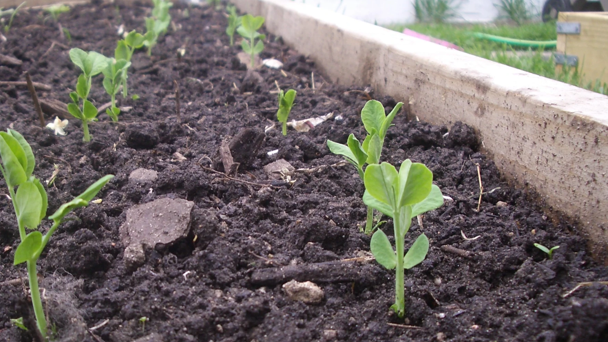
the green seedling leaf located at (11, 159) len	2 cm.
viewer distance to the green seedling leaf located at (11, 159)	23 cm.
